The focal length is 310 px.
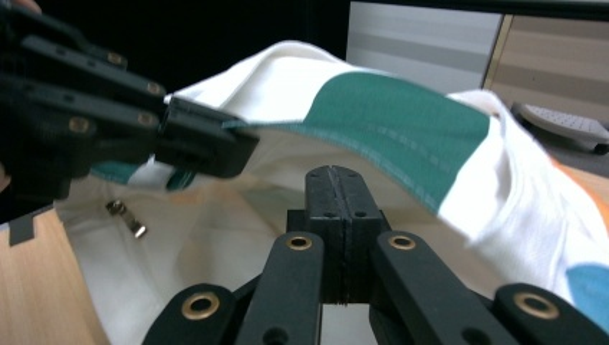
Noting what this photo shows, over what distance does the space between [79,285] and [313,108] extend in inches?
10.51

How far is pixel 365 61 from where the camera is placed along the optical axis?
1640 millimetres

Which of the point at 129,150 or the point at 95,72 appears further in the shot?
the point at 95,72

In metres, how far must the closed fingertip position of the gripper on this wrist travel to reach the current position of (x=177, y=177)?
0.086

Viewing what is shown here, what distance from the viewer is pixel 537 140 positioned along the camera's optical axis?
1601 mm

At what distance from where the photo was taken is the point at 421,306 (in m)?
0.052

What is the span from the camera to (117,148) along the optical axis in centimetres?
9.8

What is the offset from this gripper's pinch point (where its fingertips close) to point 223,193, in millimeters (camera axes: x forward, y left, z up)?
(162, 79, -12)

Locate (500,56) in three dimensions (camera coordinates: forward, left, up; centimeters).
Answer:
(123.1, -78.1, 45.9)

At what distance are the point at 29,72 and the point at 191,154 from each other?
7.0 centimetres

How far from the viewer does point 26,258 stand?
308 mm

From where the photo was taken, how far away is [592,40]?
103.5 cm

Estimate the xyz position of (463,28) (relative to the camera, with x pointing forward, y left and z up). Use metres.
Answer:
(1.253, -0.644, 0.583)

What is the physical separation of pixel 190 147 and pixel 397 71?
159.0 centimetres

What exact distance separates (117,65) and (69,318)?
0.744 ft

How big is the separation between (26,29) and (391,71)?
1.600 metres

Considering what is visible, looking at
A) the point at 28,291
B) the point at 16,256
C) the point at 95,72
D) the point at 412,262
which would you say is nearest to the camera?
the point at 412,262

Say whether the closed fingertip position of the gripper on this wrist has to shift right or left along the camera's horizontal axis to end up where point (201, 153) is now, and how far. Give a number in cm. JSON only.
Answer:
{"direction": "left", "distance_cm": 4.7}

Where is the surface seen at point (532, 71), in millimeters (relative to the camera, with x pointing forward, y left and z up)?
(1181, -870, 385)

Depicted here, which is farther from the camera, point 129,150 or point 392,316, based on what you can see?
point 129,150

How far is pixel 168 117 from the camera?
0.352ft

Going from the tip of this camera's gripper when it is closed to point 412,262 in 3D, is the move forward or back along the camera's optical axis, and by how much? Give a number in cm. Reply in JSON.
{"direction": "back", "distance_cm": 4.8}

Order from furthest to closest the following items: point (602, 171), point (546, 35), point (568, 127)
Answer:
1. point (568, 127)
2. point (602, 171)
3. point (546, 35)

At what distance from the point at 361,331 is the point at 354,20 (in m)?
1.632

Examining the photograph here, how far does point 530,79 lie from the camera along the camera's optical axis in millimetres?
1195

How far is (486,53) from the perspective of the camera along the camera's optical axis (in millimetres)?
1234
